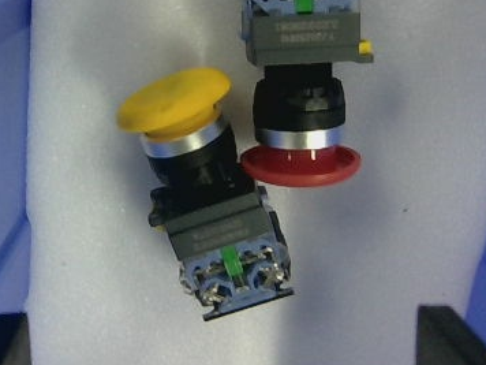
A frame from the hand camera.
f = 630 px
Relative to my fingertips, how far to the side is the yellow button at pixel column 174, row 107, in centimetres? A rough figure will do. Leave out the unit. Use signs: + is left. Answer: +1
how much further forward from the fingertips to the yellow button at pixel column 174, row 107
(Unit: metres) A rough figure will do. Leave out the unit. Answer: 0.04
